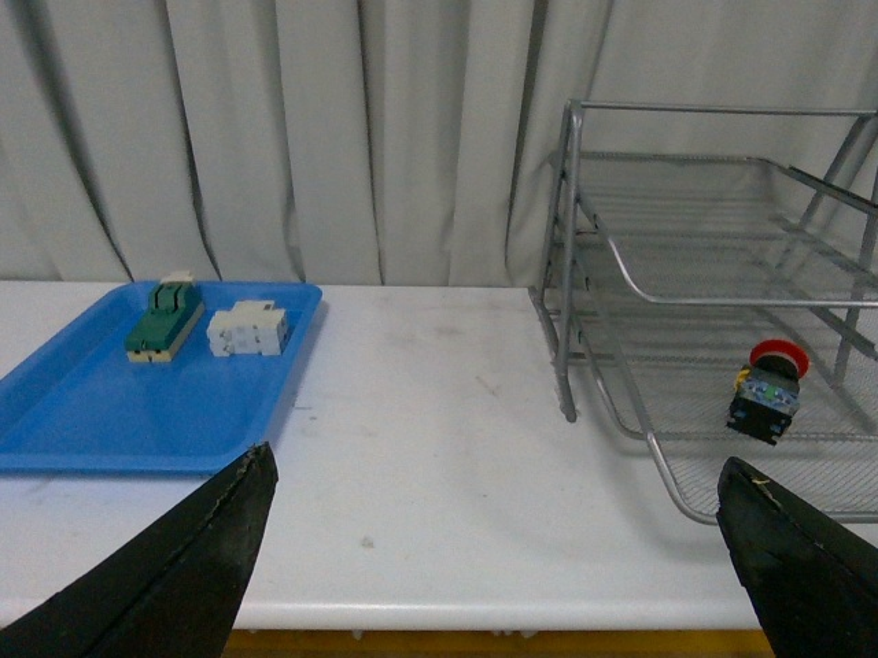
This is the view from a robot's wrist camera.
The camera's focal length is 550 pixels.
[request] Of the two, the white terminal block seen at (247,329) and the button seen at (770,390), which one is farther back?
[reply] I think the white terminal block.
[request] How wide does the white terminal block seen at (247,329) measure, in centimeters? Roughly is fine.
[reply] Best guess: 9 cm.
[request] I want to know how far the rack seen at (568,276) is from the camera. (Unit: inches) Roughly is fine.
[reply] Close to 21 in.
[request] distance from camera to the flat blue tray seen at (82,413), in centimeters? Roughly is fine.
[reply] Estimated at 53 cm.
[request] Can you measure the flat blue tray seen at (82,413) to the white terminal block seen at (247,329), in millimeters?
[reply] Somewhere around 174 mm.
